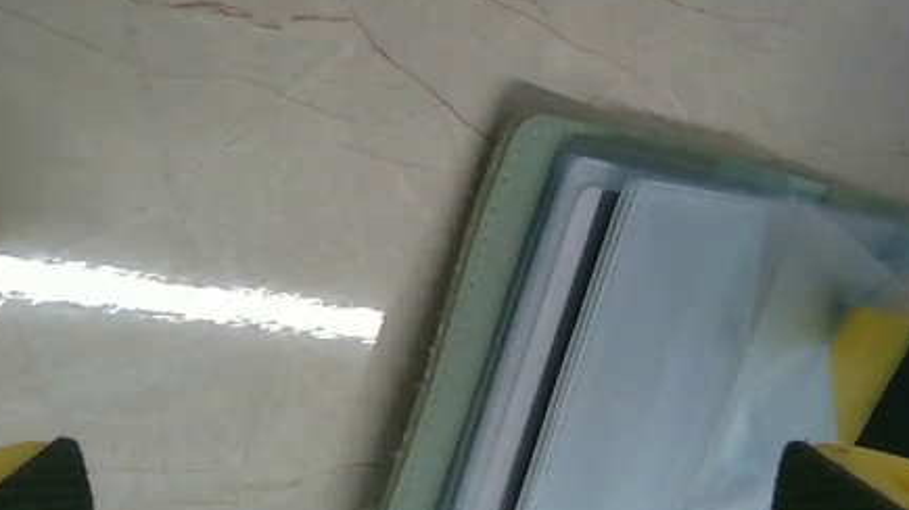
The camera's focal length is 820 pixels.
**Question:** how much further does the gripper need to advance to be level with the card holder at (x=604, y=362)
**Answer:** 6.2 centimetres.

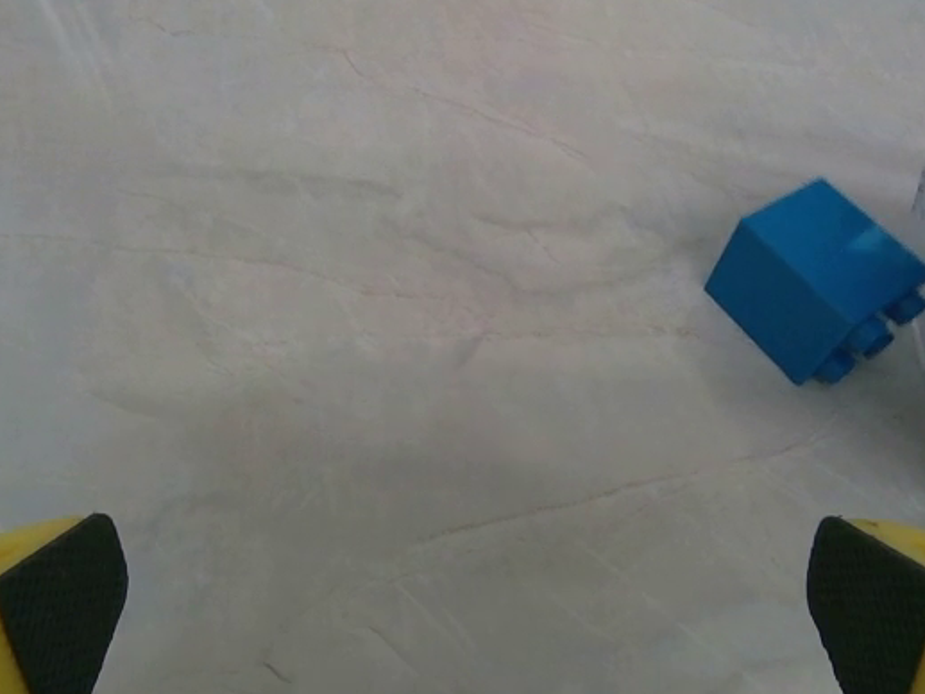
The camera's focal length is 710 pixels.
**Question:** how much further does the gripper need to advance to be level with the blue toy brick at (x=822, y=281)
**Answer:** 8.6 centimetres.

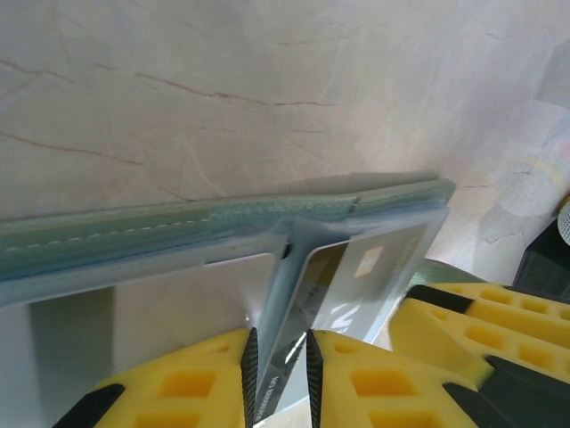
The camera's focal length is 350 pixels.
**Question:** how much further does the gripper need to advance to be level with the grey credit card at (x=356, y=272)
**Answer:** 2.1 centimetres.

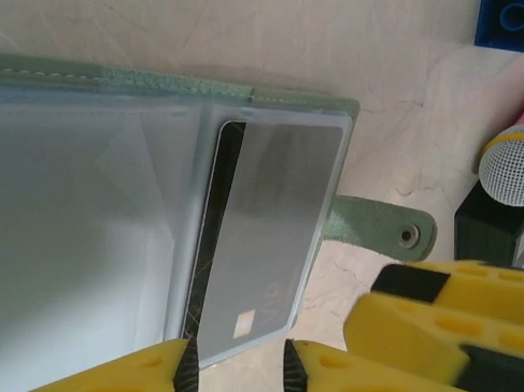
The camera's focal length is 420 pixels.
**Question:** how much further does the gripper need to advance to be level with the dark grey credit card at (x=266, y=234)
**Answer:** 5.5 centimetres.

